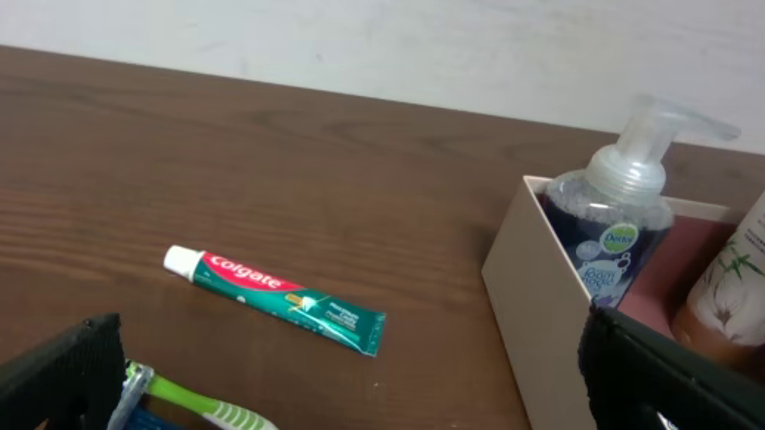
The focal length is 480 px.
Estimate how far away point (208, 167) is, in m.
0.429
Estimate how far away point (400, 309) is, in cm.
32.5
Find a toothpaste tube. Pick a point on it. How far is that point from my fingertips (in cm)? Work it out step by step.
Where the fingertips would meet: at (338, 334), depth ≈ 9.5 cm
Toothpaste tube: at (296, 303), depth ≈ 29.5 cm
Ahead = object depth − fingertip depth = 29.5 − 9.5 = 20.0 cm
Right of the fingertips ≈ -2.8 cm
Down from the fingertips ≈ 5.1 cm
Total distance = √(ahead² + right² + down²) = √(20.0² + (-2.8)² + 5.1²) = 20.8 cm
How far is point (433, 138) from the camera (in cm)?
55.7
